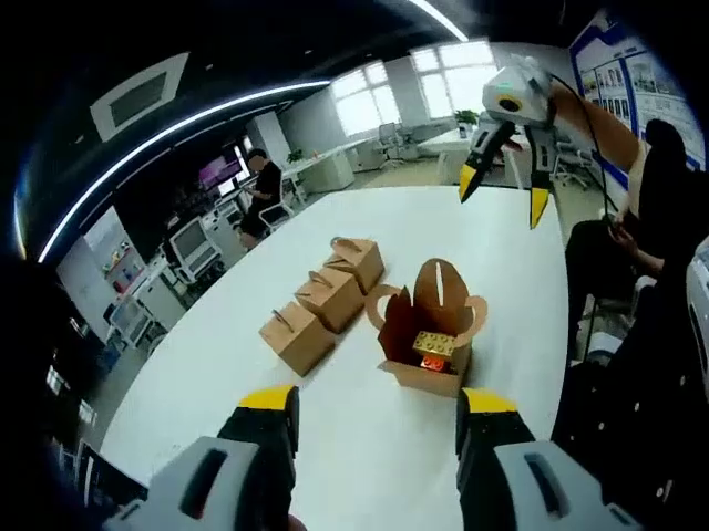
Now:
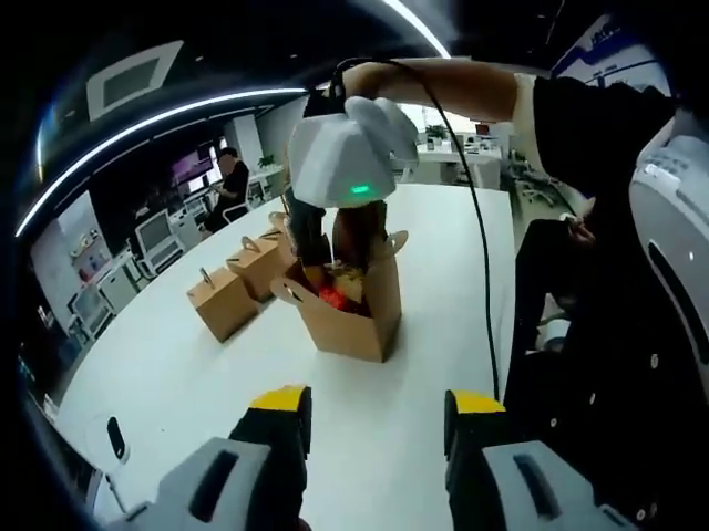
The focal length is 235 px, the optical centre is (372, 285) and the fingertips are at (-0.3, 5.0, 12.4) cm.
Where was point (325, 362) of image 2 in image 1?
[404, 396]
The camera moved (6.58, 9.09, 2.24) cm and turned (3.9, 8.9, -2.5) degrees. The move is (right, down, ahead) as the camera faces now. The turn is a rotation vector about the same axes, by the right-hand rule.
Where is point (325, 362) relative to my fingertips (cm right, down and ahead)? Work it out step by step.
Match in image 1: (404, 396)
Lens distortion: too large to triangulate
Depth ≈ 29.4 cm
Right of the camera ≈ -6.2 cm
Down from the camera ≈ 10.2 cm
Offset = (right, down, depth) - fingertips = (-6.2, 10.2, 29.4) - (-0.3, 5.0, 12.4) = (-5.9, 5.2, 17.0) cm
Between the fingers? no
